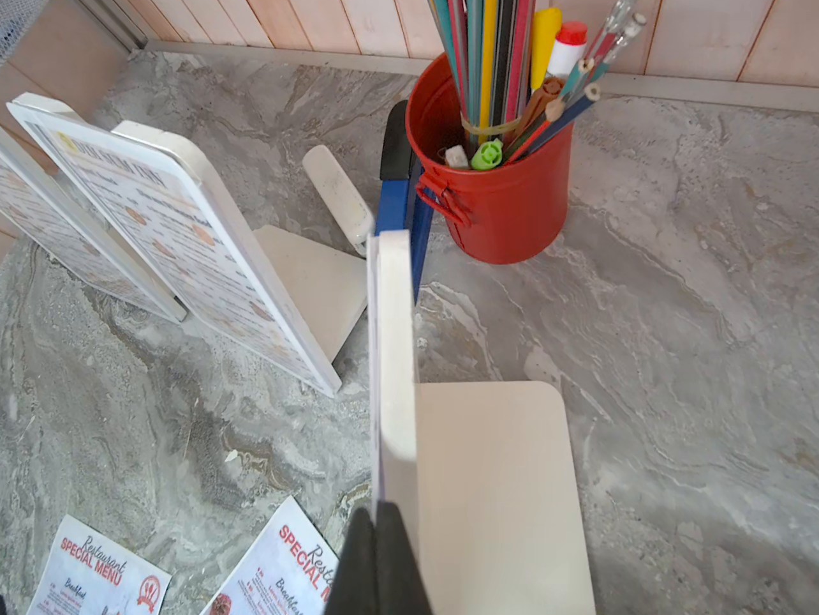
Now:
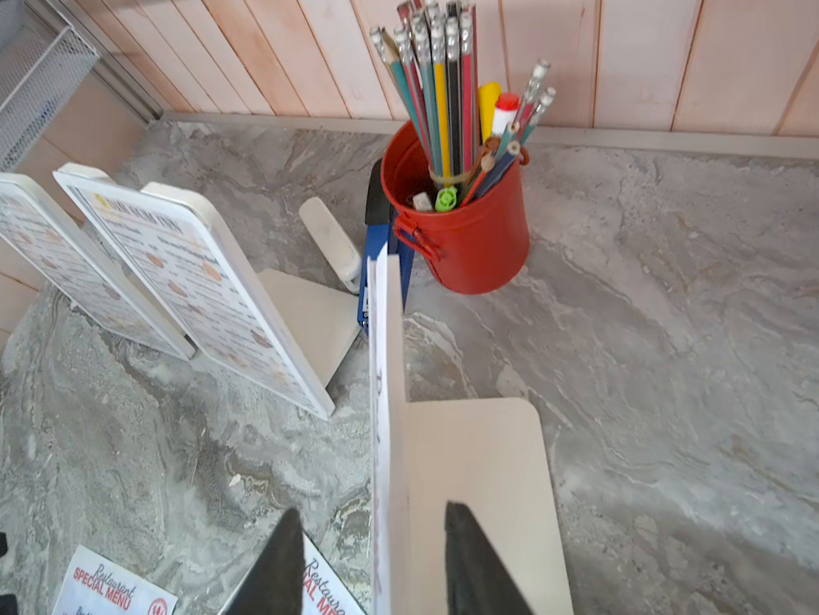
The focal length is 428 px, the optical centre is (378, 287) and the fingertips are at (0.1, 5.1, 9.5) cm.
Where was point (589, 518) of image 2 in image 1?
[625, 520]
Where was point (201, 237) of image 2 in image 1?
[189, 194]
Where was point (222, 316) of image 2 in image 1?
[216, 283]
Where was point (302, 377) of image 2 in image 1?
[305, 351]
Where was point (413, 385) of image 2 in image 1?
[429, 364]
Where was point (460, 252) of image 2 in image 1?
[493, 217]
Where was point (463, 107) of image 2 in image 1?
[515, 38]
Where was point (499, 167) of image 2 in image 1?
[567, 115]
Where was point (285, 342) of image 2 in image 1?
[286, 313]
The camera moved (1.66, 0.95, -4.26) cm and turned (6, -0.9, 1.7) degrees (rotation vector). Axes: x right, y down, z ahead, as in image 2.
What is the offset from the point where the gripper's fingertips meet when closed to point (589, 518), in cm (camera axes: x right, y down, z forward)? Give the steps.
Same point in image 1: (625, 520)
Lens distortion: small
Without the rotation = (625, 520) rotated by (-6, 0.9, -1.7) degrees = (659, 576)
Disparity in x = 659 - 589 = 70 px
Pixels from centre = 659 - 378 = 281 px
Depth = (focal length * move right - pixels from centre * move ahead) / disparity = (428 * 1.66 - 281 * (-4.26)) / 70 = (710.48 - (-1197.06)) / 70 = 1907.54 / 70 = 27.3 cm
Right of the camera ≈ 13.5 cm
Down from the camera ≈ 13.8 cm
Offset = (right, down, depth) - fingertips = (13.5, 13.8, 27.3) - (0.1, 5.1, 9.5) = (13.4, 8.7, 17.8) cm
Would the fingertips close on that exact spot? no
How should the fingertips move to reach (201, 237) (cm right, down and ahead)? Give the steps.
Same point in image 1: (189, 194)
Lens distortion: small
Without the rotation = (189, 194) rotated by (-6, 0.9, -1.7) degrees = (198, 246)
Disparity in y = 246 - 237 = 9 px, too small to triangulate
Depth by eye ≈ 23.2 cm
Right of the camera ≈ -9.6 cm
Down from the camera ≈ -2.5 cm
Offset = (right, down, depth) - fingertips = (-9.6, -2.5, 23.2) - (0.1, 5.1, 9.5) = (-9.7, -7.6, 13.7) cm
Would the fingertips close on that exact spot? no
